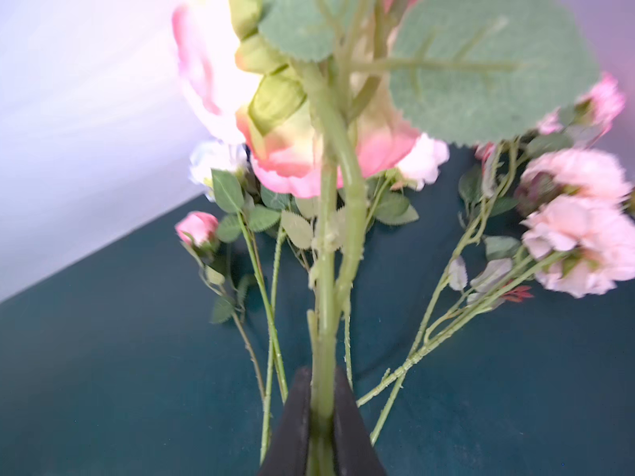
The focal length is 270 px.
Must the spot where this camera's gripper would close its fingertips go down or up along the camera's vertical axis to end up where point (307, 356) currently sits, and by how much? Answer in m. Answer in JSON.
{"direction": "down", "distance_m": 0.072}

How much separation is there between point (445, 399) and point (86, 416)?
0.45m

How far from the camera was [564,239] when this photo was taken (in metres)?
0.21

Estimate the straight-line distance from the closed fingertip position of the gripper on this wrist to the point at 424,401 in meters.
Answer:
0.20

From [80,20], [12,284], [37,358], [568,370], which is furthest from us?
[12,284]

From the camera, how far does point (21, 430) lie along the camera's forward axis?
0.40 metres

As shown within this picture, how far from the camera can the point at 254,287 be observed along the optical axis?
1.155ft

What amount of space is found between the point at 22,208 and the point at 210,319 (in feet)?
1.09

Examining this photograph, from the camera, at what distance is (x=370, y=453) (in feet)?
0.20

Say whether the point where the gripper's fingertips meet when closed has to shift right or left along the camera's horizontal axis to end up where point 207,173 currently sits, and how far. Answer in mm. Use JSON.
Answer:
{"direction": "left", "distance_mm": 140}

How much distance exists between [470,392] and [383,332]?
3.31 inches

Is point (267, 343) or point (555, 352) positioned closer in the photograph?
point (555, 352)

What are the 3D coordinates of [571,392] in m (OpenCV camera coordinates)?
(0.199, 0.113, 0.211)

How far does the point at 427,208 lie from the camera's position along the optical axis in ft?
1.02

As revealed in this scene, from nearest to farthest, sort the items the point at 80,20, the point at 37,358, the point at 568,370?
the point at 568,370 < the point at 80,20 < the point at 37,358

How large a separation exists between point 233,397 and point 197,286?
0.499 feet

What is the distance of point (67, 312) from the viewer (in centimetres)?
46.6

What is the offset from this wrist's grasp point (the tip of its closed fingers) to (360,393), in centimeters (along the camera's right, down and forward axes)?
(4.2, 9.2, 16.6)

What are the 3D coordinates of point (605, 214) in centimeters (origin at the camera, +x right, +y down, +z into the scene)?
(21.9, -1.7, 20.0)

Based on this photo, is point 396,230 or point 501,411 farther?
point 396,230

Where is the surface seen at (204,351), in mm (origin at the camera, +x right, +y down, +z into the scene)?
(-141, 133, 342)

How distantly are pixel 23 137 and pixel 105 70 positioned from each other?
137 mm

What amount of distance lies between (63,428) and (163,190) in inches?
13.26

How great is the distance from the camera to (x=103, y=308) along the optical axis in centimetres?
43.9

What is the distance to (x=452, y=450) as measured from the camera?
0.731 ft

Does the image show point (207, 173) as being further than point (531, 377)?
Yes

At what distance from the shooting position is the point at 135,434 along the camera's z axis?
331 mm
